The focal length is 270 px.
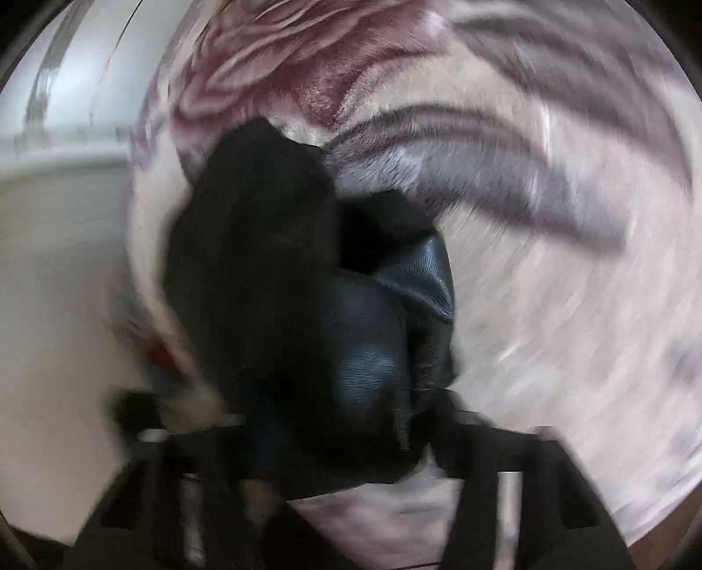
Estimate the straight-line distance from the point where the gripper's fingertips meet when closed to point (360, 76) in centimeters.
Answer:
20.5

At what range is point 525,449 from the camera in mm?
59

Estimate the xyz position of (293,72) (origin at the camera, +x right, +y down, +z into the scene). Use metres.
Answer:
(-0.050, -0.211, 0.185)

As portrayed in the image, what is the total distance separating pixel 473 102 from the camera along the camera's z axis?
0.120 metres

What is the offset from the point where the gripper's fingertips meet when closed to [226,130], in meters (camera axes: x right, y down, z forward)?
(-0.138, -0.228, 0.115)

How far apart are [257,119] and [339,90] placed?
0.330 ft

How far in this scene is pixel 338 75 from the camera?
16.3cm

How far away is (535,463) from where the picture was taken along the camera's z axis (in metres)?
0.053

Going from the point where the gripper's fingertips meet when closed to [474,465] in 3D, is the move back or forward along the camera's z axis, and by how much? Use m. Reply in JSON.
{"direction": "back", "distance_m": 0.073}

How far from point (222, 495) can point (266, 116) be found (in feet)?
0.912

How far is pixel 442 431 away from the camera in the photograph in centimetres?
7.4

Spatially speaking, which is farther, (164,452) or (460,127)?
(460,127)

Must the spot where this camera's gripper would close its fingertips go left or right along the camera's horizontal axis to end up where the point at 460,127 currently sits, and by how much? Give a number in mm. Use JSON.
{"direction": "right", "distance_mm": 67}

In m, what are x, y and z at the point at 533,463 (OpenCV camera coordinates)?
(0.055, 0.048, 0.054)

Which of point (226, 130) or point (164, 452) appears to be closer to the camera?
point (164, 452)

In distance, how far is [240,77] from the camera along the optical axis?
225mm

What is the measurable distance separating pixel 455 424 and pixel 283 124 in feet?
0.816

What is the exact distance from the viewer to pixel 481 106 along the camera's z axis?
4.65 inches

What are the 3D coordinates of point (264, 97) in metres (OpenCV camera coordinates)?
(-0.082, -0.200, 0.207)

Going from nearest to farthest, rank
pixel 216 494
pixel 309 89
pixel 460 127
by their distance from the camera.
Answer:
pixel 216 494
pixel 460 127
pixel 309 89

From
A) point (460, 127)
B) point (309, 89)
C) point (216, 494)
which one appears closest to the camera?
point (216, 494)

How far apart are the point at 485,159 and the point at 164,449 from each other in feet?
0.653

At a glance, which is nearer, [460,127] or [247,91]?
[460,127]

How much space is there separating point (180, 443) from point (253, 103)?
0.969 ft

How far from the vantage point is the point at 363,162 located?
0.169 meters

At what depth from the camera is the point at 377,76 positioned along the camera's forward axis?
147mm
